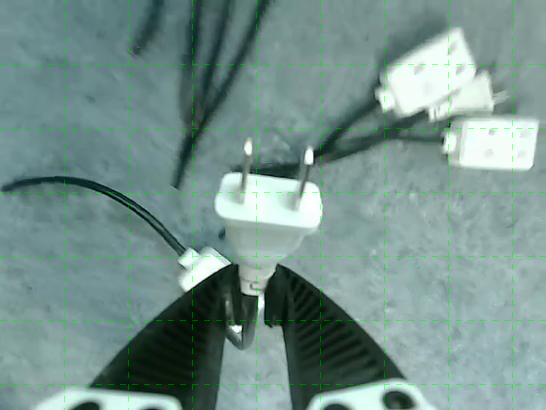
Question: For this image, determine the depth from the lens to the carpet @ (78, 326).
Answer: About 25.0 cm

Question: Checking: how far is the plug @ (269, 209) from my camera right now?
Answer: About 9.5 cm

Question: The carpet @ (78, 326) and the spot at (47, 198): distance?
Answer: About 8.4 cm

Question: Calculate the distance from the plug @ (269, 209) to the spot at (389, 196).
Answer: About 17.5 cm

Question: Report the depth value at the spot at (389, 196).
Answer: About 25.4 cm

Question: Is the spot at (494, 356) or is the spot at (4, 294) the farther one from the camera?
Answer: The spot at (494, 356)

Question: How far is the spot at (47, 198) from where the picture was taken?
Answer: About 23.3 cm

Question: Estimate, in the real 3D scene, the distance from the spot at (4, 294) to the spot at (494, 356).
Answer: About 33.9 cm

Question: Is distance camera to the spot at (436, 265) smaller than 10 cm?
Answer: No

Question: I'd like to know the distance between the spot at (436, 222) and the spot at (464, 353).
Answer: About 10.1 cm

